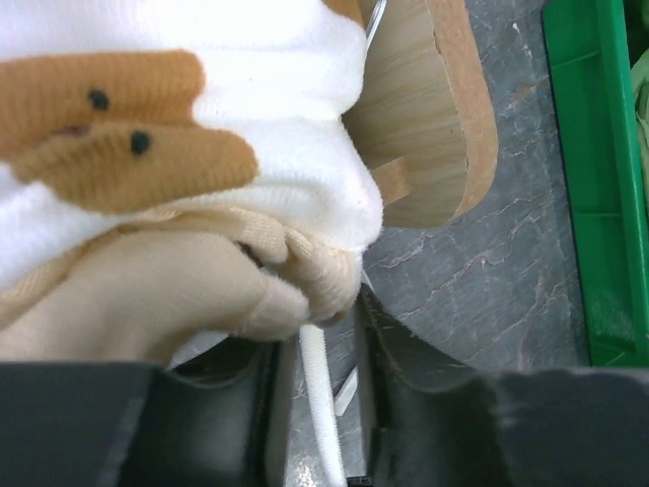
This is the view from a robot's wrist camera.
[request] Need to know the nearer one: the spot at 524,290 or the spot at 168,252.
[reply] the spot at 168,252
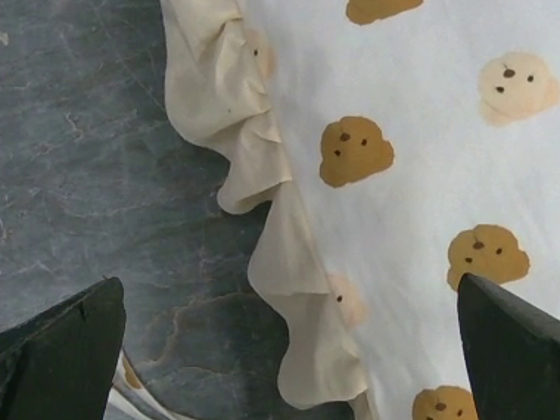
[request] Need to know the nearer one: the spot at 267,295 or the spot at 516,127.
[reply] the spot at 516,127
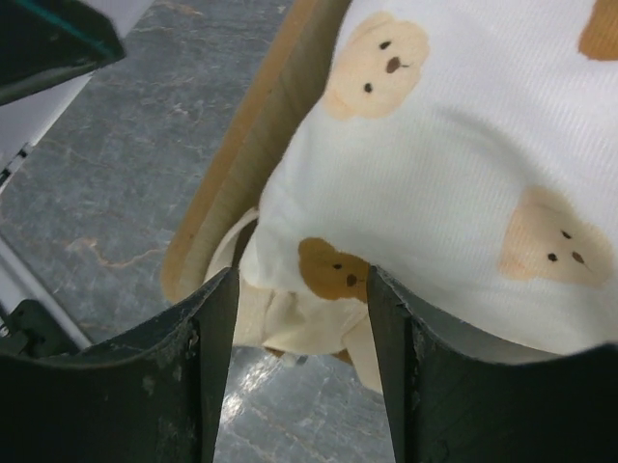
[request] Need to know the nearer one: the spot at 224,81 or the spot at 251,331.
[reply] the spot at 251,331
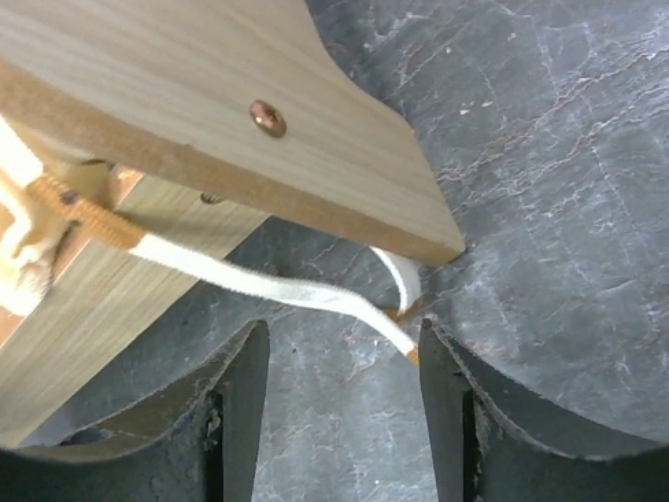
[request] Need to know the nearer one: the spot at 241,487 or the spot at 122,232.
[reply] the spot at 241,487
